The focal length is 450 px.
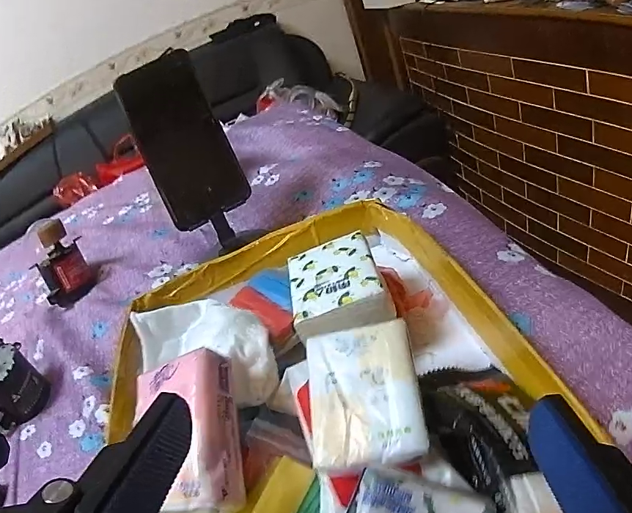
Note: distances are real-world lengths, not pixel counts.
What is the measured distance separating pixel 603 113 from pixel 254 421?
834 mm

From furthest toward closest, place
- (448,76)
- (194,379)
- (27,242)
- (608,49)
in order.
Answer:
(448,76)
(27,242)
(608,49)
(194,379)

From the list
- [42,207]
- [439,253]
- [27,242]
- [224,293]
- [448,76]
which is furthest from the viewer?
[42,207]

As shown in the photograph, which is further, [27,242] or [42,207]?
[42,207]

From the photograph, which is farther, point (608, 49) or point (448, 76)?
point (448, 76)

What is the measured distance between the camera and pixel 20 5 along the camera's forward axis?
51.64 inches

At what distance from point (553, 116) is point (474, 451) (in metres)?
0.880

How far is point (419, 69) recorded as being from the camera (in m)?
1.283

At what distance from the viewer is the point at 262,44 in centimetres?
157.3

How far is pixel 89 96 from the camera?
1604mm

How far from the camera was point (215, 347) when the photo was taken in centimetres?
23.4

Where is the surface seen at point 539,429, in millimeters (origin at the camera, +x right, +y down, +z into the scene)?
(56, 44, 97)

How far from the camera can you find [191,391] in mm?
194

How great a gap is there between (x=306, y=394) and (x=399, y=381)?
2.03 inches

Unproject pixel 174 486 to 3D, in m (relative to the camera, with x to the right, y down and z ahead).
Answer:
(-0.065, 0.101, 0.175)

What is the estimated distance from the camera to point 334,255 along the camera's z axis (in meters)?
0.280

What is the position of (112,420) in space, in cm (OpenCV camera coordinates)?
(-12.9, 10.0, 24.9)

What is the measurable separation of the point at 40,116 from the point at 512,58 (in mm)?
1725

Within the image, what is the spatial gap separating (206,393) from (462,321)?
163 mm

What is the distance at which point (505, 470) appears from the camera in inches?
5.60

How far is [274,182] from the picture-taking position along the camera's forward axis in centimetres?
52.9

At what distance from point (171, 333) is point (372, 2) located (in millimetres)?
1363

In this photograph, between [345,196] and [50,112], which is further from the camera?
[50,112]
